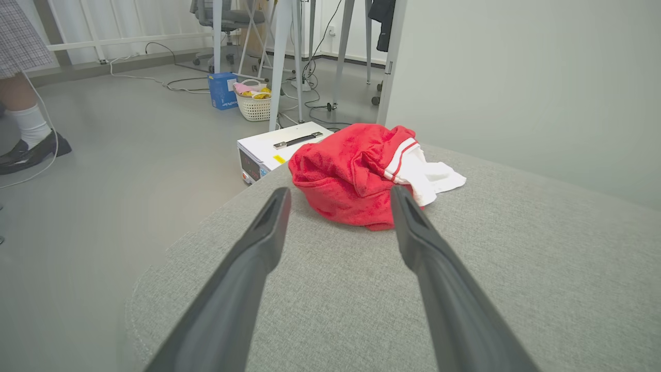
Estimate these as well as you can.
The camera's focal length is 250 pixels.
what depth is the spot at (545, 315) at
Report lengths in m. About 0.206 metres
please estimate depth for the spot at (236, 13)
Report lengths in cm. About 204.1 centimetres
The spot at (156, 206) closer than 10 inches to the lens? No
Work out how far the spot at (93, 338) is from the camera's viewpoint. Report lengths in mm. About 529 millimetres
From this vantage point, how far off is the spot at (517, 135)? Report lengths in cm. About 59.2 centimetres
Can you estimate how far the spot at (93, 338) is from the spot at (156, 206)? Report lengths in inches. About 16.8 inches
